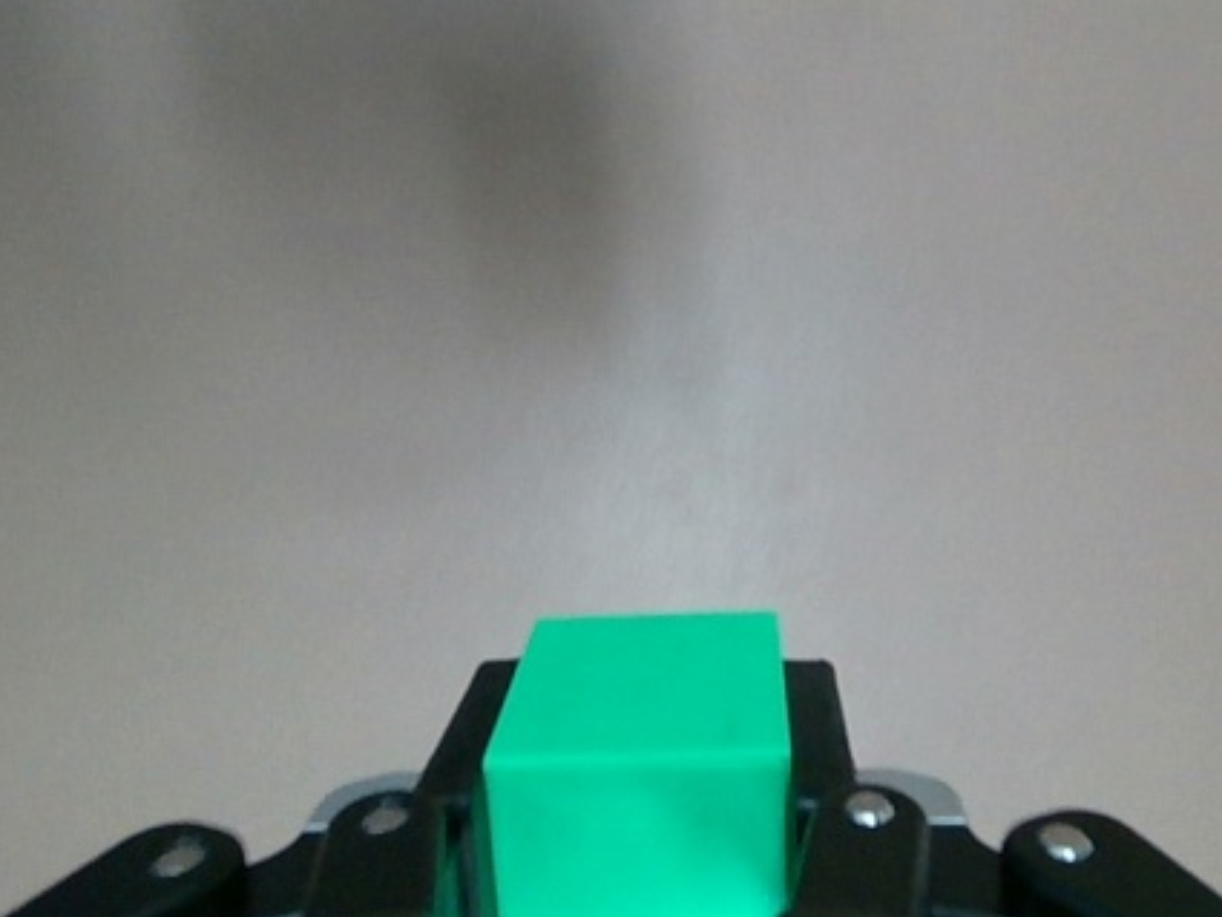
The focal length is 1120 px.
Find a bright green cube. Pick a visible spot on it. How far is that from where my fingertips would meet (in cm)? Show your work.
Where the fingertips would meet: at (655, 720), depth ≈ 16.4 cm
Bright green cube: at (636, 809), depth ≈ 12.6 cm
Forward = object depth − fingertip depth = 12.6 − 16.4 = -3.8 cm
Right of the fingertips ≈ 0.0 cm
Down from the fingertips ≈ -0.4 cm
Distance = √(forward² + right² + down²) = √((-3.8)² + 0.0² + (-0.4)²) = 3.8 cm
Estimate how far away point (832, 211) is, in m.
0.353
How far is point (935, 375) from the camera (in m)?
0.361
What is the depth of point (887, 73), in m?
0.351
